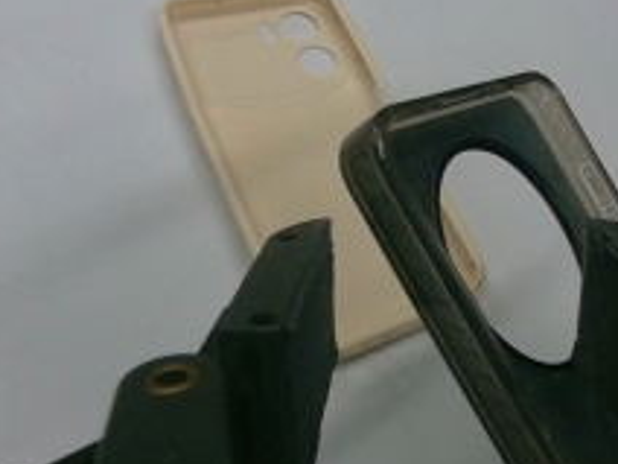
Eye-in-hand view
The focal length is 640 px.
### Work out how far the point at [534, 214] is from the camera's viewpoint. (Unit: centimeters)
26.7

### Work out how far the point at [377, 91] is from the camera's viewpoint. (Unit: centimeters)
28.1

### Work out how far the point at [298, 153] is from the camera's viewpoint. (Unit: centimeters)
26.2

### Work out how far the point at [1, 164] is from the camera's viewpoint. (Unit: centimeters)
24.4

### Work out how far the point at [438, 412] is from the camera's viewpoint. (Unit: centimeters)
22.1

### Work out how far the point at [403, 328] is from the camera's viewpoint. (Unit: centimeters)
23.2

